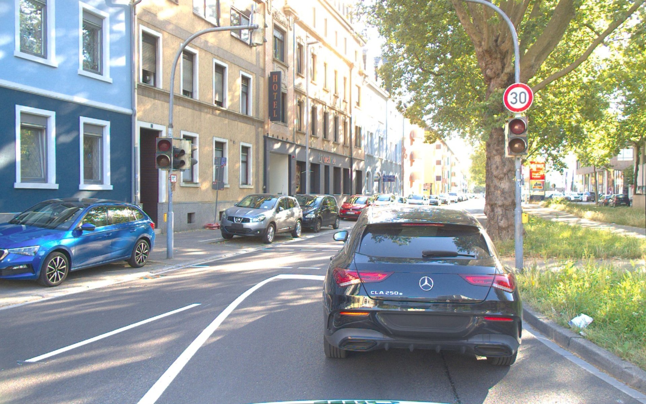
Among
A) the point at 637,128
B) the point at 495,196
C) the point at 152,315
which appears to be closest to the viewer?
the point at 152,315

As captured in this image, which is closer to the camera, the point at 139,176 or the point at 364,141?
the point at 139,176

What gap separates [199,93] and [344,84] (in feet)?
73.9

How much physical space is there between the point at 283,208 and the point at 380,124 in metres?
37.7

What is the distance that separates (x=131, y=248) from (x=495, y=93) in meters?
9.96

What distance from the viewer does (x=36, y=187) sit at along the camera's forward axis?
1489 cm

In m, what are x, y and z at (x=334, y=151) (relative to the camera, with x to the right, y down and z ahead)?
(0.51, -3.38, 40.80)

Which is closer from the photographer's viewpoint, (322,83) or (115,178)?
(115,178)

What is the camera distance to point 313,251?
15.7 m

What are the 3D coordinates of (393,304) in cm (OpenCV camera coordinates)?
(52, 80, 432)

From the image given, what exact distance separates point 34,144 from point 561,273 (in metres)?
14.4

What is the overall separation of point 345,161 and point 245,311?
3602cm

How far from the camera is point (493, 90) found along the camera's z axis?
1592cm

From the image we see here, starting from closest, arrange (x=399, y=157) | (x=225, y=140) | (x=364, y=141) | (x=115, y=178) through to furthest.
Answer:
(x=115, y=178) < (x=225, y=140) < (x=364, y=141) < (x=399, y=157)

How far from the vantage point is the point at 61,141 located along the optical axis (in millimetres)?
15772

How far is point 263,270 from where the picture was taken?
38.7 feet

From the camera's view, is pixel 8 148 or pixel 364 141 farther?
pixel 364 141

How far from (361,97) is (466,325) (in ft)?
146

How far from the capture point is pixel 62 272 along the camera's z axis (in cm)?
1022

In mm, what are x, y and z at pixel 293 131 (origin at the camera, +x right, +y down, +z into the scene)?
(-2066, -3825, 32627)

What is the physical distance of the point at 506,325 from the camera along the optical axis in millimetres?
4196

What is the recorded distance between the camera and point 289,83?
104ft

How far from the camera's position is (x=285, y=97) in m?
31.5
